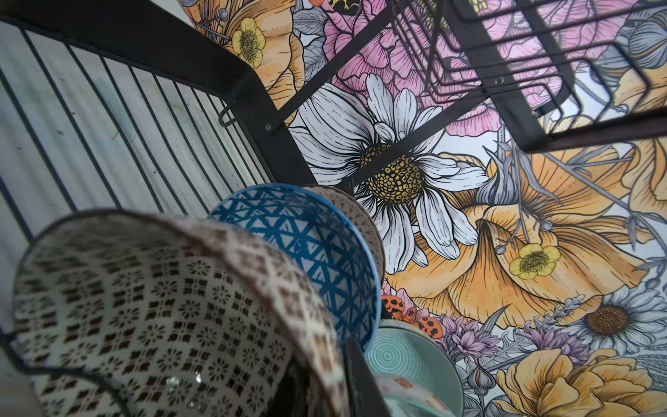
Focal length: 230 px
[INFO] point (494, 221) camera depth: 0.354 m
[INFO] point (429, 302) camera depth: 0.426 m
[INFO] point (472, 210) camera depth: 0.357 m
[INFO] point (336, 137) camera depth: 0.373 m
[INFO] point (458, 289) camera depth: 0.404 m
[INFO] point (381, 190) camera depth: 0.382 m
